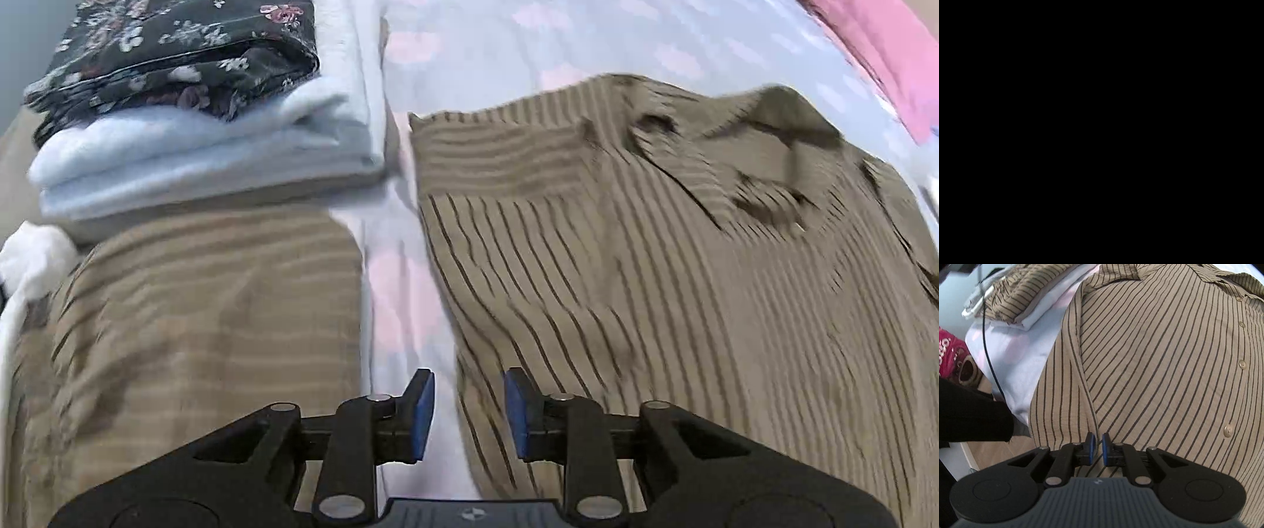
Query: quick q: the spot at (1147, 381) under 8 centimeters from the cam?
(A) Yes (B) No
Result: B
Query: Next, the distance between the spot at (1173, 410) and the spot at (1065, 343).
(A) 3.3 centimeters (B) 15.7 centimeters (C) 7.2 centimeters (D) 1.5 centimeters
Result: B
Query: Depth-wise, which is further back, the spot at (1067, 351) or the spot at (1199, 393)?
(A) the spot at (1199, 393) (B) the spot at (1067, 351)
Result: B
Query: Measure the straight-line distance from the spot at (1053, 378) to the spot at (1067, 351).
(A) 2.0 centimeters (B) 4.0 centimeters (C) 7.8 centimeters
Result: B
